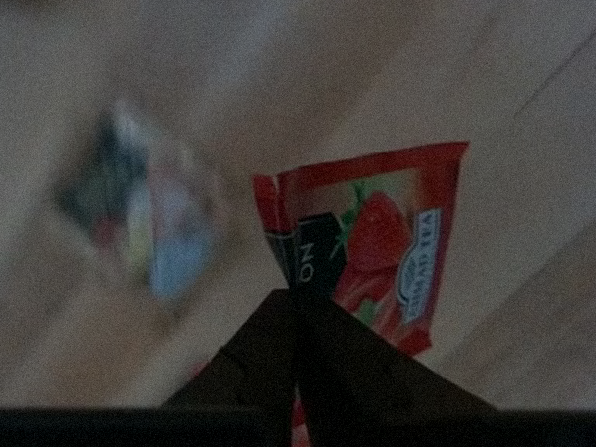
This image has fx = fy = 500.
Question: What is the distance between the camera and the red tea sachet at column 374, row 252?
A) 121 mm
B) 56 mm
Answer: A

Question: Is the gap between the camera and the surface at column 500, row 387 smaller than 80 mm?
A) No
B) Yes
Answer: A

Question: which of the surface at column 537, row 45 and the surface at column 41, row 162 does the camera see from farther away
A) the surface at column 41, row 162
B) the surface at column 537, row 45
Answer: A

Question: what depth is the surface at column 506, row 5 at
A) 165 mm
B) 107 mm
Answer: A

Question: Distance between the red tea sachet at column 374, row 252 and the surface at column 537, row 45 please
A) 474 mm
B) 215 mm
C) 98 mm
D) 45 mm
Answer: C

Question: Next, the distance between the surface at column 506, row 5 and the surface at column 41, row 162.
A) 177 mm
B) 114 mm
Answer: A

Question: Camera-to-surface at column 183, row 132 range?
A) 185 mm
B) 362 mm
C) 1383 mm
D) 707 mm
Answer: A

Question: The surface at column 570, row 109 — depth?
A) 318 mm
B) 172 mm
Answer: B

